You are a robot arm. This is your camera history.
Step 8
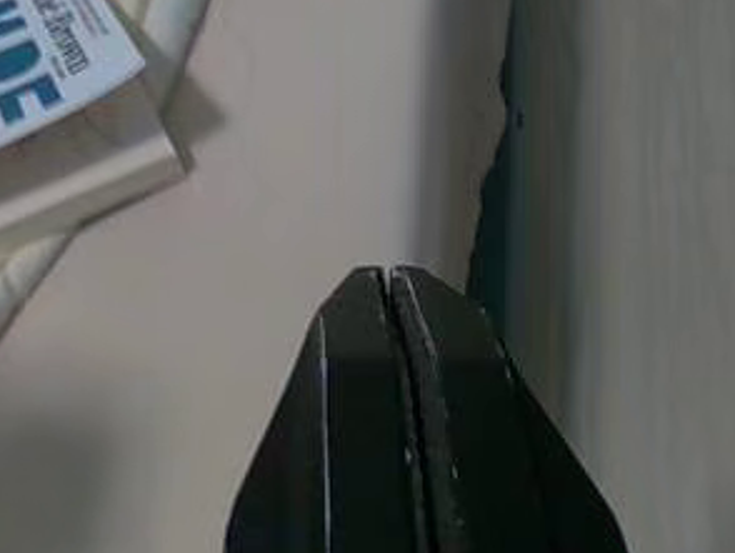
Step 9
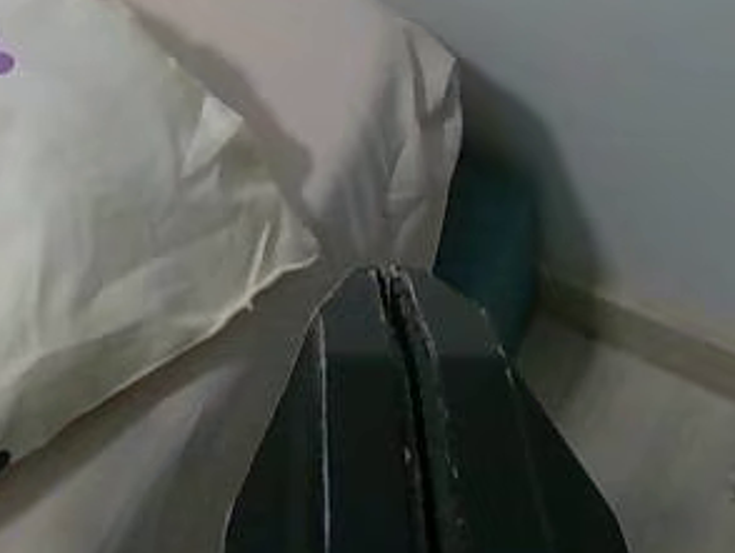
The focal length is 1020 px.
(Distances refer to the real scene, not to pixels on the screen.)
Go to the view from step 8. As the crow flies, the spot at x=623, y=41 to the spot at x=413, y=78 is 0.501 m.
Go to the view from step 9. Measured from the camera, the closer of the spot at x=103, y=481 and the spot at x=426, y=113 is the spot at x=103, y=481.
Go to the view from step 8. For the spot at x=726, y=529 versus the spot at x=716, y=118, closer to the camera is the spot at x=726, y=529.
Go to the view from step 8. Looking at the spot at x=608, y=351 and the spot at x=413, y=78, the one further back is the spot at x=608, y=351.
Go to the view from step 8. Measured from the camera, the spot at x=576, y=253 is 0.820 m away.
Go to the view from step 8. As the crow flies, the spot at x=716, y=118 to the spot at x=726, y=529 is 0.329 m.
